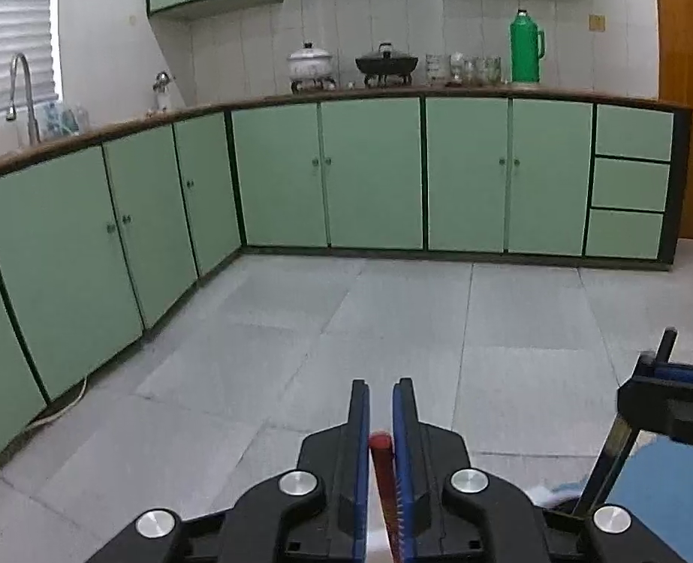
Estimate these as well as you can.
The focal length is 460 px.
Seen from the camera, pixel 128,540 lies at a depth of 0.06 m.
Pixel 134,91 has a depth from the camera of 2.12 m.
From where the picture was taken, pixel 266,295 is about 1.92 m away.
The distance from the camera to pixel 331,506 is 0.08 m.
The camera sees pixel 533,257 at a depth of 1.97 m.
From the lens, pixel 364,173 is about 2.03 m away.
